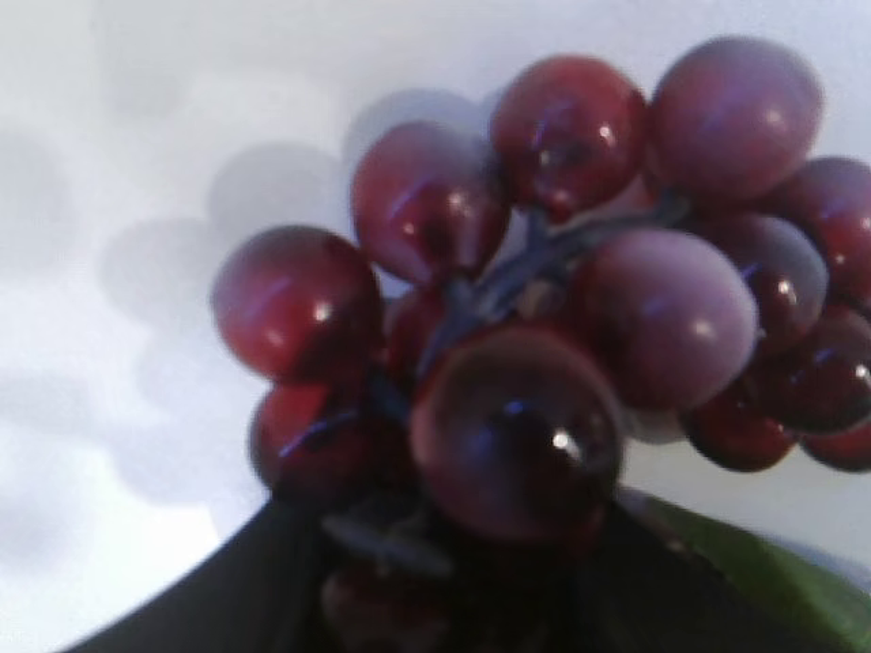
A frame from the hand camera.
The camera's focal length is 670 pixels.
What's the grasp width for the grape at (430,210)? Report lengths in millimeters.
19 millimeters or so.

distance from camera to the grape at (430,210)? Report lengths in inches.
It's roughly 3.2 inches from the lens.

